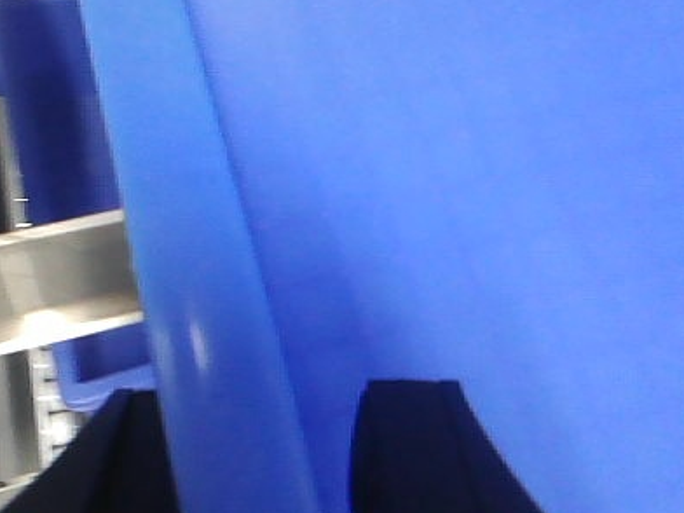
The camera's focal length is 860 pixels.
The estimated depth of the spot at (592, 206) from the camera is 0.29 meters.
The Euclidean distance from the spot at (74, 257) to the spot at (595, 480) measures 0.21 meters.
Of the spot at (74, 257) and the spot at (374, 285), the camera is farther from the spot at (74, 257).
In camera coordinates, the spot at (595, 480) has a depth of 0.27 meters.
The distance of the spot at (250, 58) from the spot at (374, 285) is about 0.10 meters.
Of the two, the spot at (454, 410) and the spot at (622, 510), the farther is the spot at (622, 510).
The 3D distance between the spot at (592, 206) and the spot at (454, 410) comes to 0.20 meters.
